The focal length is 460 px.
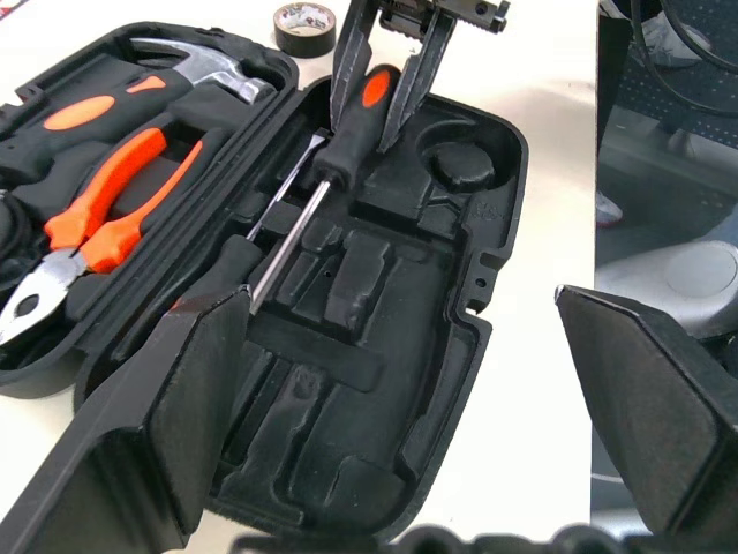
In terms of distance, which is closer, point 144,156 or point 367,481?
point 367,481

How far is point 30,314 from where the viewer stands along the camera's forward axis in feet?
0.608

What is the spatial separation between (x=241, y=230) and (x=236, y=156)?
0.043 meters

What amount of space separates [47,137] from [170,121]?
61 mm

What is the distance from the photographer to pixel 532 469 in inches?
7.35

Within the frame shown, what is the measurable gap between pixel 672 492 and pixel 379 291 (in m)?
0.155

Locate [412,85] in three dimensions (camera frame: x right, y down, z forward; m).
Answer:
(0.022, -0.099, 0.232)

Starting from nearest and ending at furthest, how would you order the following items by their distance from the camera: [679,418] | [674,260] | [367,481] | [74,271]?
[679,418] < [367,481] < [74,271] < [674,260]

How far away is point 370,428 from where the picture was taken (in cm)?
18.4

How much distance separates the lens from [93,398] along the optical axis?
0.062 metres

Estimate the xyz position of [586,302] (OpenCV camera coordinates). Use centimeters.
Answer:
(4.3, 0.5, 8.9)

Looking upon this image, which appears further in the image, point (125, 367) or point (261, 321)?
point (261, 321)

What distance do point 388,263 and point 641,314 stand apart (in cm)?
14.6

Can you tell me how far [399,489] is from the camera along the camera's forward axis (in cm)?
16.0

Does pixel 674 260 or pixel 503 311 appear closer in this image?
pixel 503 311

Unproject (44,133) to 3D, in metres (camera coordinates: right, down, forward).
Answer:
(-0.170, -0.076, 0.236)

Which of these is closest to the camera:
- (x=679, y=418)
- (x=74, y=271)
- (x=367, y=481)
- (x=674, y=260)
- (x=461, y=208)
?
(x=679, y=418)

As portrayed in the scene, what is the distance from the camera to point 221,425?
0.278 feet

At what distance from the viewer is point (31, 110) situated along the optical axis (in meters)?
0.248

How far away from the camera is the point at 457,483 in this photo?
18.2cm

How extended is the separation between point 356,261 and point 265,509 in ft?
0.351

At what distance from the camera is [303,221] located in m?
0.217

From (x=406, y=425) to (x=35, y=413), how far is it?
148 millimetres
